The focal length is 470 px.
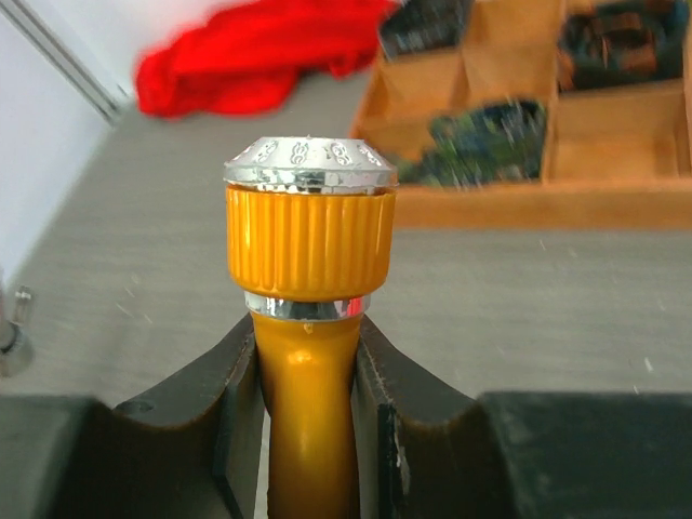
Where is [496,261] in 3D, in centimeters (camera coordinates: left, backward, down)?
(-11.6, -36.9, 0.1)

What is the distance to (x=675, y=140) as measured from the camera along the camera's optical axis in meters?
0.363

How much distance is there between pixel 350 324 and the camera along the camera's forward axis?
0.096m

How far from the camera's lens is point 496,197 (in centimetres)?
35.3

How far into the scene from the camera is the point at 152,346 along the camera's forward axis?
1.484ft

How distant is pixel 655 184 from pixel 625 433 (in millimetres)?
332

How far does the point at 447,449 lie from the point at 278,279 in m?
0.051

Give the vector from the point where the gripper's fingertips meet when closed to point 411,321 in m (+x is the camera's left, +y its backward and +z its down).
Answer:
(-0.063, -0.218, 0.028)

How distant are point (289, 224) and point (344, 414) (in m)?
0.042

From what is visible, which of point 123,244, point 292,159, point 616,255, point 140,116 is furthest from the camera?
point 140,116

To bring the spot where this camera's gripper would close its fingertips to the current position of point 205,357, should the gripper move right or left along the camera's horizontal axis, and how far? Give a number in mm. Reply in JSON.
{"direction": "left", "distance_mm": 18}

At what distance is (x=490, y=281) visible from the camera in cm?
36.2

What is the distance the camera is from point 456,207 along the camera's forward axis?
1.230ft

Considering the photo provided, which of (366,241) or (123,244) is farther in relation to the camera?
(123,244)

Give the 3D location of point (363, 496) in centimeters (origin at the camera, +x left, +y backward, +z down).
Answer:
(-0.3, -8.9, 4.5)

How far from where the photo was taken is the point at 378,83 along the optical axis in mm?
485

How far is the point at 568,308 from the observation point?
0.329 meters

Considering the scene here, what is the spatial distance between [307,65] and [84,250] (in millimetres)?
377

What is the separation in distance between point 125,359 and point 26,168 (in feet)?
1.525

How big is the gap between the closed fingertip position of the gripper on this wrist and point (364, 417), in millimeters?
64

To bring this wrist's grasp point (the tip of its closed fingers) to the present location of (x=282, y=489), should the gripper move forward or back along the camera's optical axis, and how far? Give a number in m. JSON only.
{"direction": "back", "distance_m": 0.053}

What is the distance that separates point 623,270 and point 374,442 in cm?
31.8

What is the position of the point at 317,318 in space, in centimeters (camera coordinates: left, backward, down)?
(0.6, -9.2, 1.2)

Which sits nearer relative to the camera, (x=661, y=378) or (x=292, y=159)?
(x=292, y=159)

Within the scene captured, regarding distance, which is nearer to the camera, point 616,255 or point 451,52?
point 616,255

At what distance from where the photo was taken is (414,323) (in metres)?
0.365

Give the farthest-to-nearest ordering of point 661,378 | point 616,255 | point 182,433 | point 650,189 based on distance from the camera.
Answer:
point 616,255 > point 650,189 > point 661,378 > point 182,433
